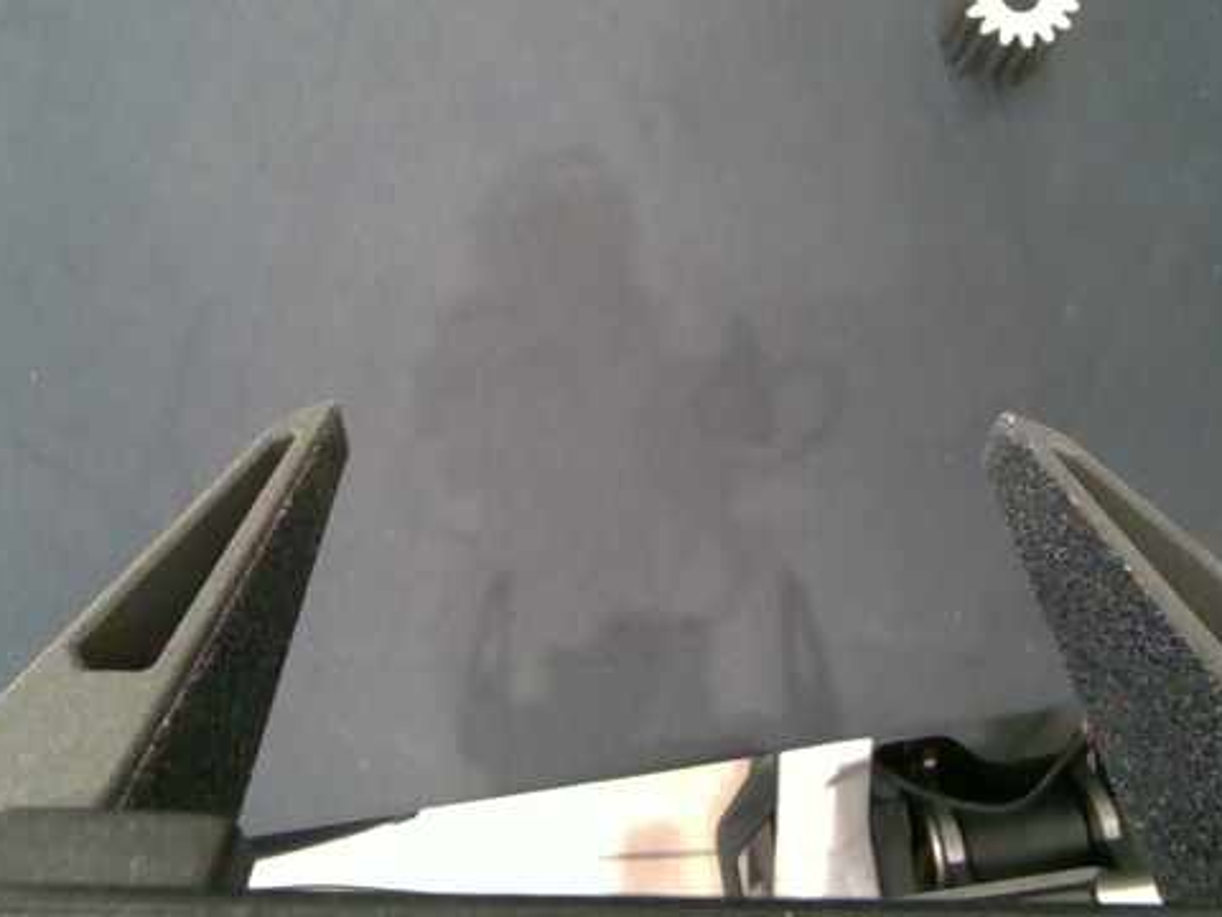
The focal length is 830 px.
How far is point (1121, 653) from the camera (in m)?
0.09
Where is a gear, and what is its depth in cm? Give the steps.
Position in the image: (981, 47)
Endpoints: (940, 43), (1055, 43)
Apparent span = 1055 - 940 = 115 px
Actual span ≈ 4.2 cm
Distance from the camera = focal length × actual span / apparent span = 830 × 4.2 / 115 = 30.3 cm
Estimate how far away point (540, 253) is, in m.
0.33
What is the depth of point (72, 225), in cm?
33.7
